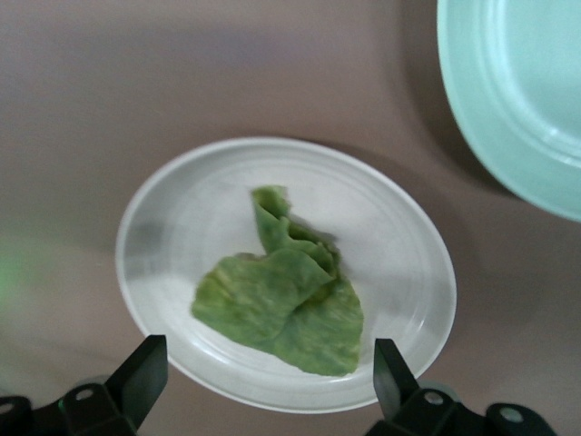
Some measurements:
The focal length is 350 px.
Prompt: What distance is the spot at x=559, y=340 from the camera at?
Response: 223 millimeters

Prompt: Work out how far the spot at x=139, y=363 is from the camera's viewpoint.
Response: 124 millimeters

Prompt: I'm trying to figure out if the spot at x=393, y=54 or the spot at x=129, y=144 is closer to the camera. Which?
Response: the spot at x=393, y=54

